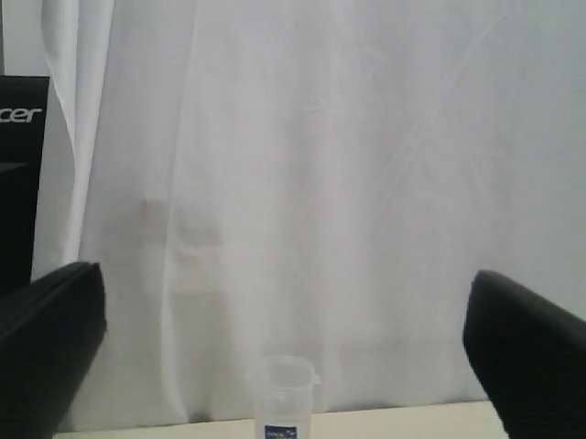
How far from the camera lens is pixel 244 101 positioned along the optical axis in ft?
2.175

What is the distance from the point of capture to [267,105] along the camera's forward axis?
2.202ft

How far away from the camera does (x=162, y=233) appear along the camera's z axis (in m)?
0.657

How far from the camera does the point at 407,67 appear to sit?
699 mm

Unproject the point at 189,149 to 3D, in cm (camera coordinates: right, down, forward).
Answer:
(-14.6, -7.2, 65.0)

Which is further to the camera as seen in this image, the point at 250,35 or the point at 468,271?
the point at 468,271

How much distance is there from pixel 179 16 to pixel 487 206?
0.559m

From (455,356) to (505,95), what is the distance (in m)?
0.442

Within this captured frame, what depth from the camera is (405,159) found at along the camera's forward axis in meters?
0.717

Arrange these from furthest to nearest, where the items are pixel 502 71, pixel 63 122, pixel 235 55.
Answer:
pixel 502 71 > pixel 235 55 > pixel 63 122

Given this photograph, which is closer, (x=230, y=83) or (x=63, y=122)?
(x=63, y=122)

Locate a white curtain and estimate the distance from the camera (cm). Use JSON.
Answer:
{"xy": [320, 183], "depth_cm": 69.9}

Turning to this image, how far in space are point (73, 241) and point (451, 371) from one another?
0.641 metres

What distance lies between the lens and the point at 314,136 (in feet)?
2.263

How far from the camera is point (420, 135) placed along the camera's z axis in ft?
2.350

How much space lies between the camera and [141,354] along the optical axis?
684 mm

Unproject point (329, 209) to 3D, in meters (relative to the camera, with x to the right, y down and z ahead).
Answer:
(0.060, 0.017, 0.706)

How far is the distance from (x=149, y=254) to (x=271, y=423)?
288 mm
